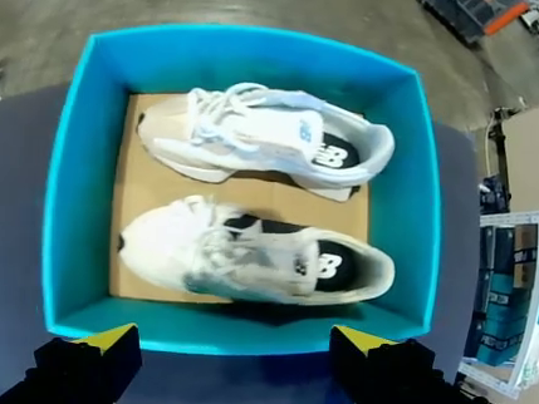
[request] If the shoe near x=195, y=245 is struck on the side facing away from the insole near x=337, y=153, which way does it get knocked from the camera's view, left or right?
[reply] right
[request] Splitting the picture with one vertical line so the insole and the shoe land on different sides, which side gets the shoe: left or right?
[reply] left
[request] Rotate this image 180 degrees: would the insole then appear higher than the shoe?
[reply] no
